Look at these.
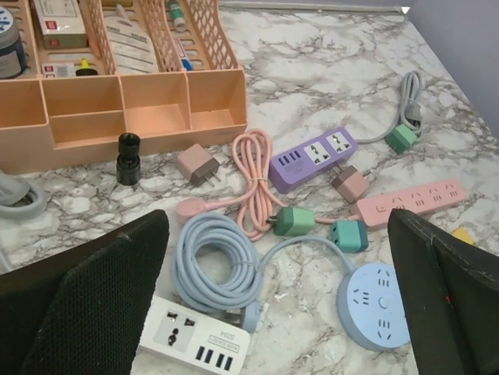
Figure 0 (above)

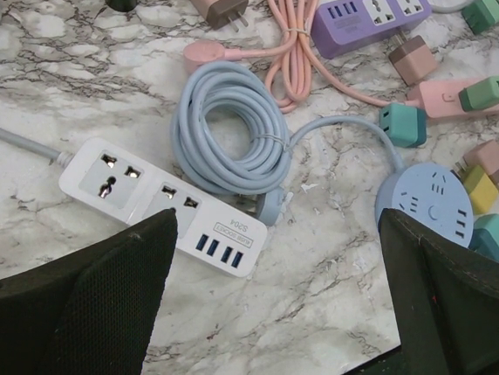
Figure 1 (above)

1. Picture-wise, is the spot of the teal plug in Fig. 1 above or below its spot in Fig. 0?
Above.
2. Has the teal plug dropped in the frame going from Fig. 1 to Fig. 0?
Yes.
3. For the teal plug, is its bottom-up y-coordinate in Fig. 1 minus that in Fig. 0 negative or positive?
Positive.
